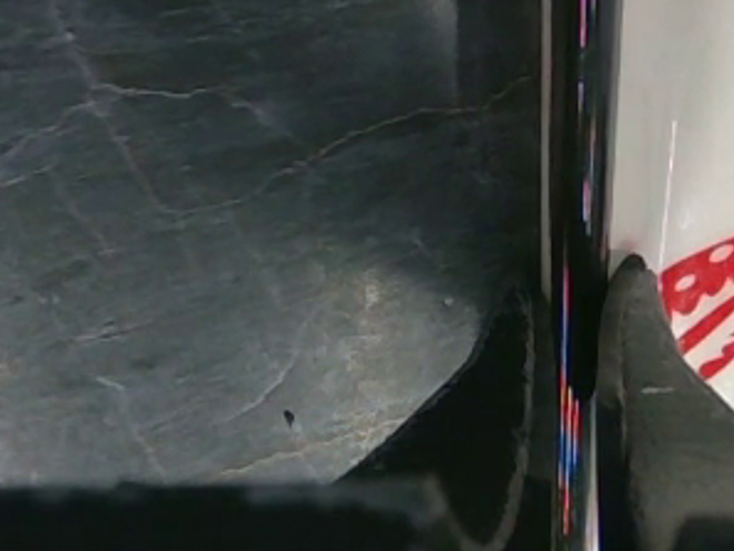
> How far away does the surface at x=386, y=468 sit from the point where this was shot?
The surface at x=386, y=468 sits 8.6 cm from the camera.
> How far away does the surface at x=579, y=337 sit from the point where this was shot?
The surface at x=579, y=337 sits 12.2 cm from the camera.
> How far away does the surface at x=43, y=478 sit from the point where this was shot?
The surface at x=43, y=478 sits 14.6 cm from the camera.
